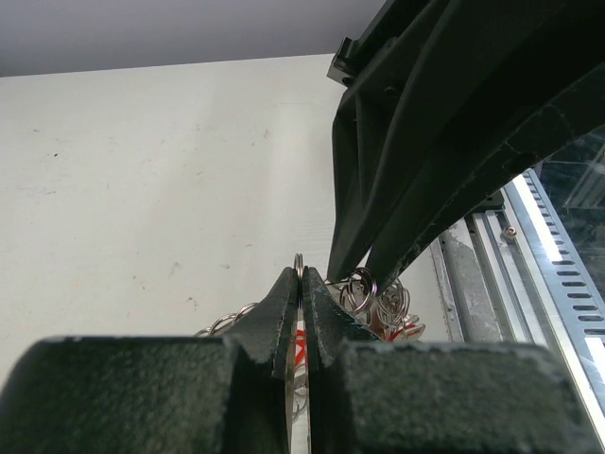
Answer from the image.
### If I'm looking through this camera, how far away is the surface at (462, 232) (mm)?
Approx. 349 millimetres

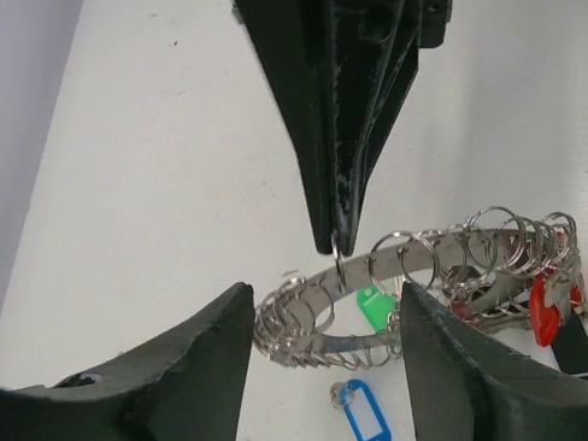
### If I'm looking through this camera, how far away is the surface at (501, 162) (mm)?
Approx. 287 millimetres

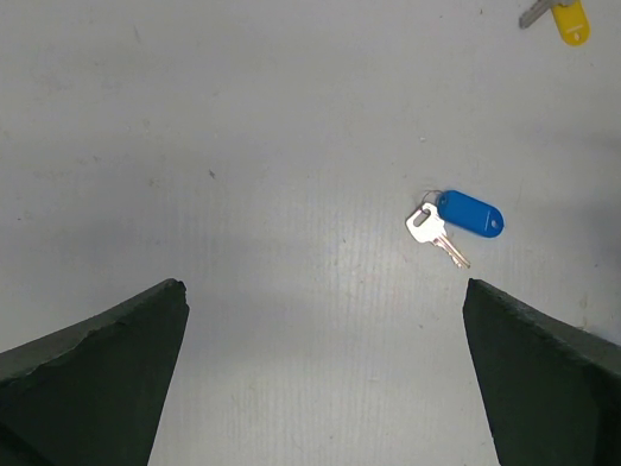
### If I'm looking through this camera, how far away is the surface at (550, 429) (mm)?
Approx. 89 millimetres

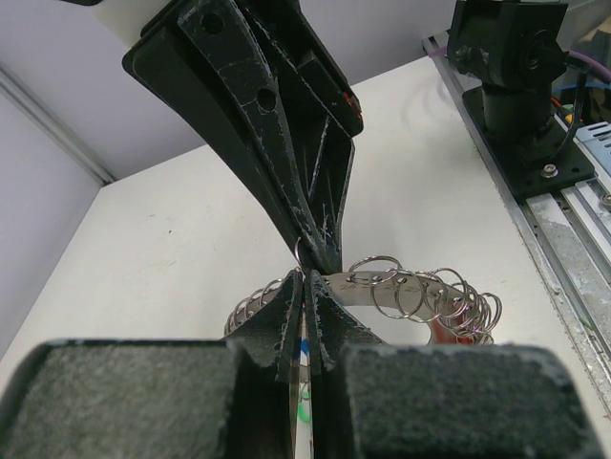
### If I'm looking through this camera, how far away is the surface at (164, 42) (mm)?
Approx. 142 millimetres

